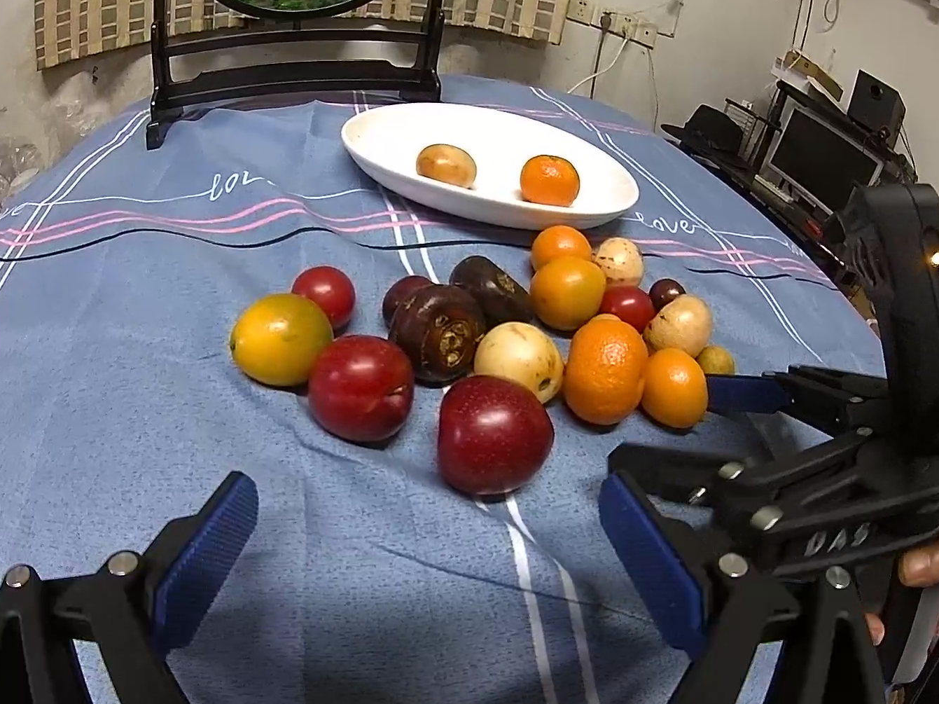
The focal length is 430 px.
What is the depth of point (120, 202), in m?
0.261
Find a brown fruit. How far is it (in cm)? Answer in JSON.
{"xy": [445, 164], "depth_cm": 28.5}
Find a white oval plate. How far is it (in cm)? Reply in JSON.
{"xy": [386, 133], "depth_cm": 36.6}
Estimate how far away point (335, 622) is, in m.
0.110
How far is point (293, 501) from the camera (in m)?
0.137
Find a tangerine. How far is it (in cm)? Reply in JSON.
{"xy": [550, 178], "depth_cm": 28.9}
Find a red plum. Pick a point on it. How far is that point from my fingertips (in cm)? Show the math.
Where the fingertips would meet: pixel (425, 463), depth ≈ 13.1 cm
Red plum: pixel (494, 434), depth ≈ 13.3 cm
Ahead = object depth − fingertip depth = 13.3 − 13.1 = 0.2 cm
Right of the fingertips ≈ 2.2 cm
Down from the fingertips ≈ -0.9 cm
Distance = √(ahead² + right² + down²) = √(0.2² + 2.2² + (-0.9)²) = 2.4 cm
